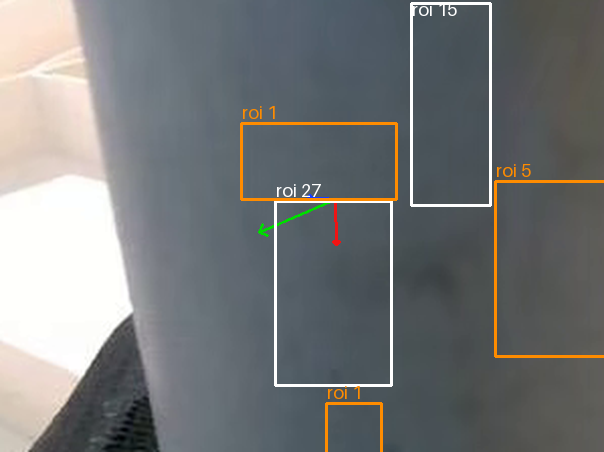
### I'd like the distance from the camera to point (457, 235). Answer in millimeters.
53

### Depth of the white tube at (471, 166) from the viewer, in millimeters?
51

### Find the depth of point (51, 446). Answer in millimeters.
67

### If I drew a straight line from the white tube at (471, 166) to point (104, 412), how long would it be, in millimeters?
38

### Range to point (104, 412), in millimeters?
69

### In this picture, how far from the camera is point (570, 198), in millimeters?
51

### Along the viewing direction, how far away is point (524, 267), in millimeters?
54

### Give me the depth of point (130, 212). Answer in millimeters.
61

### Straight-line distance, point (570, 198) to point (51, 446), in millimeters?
45

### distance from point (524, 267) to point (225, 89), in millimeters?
23

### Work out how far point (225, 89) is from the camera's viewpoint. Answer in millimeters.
52

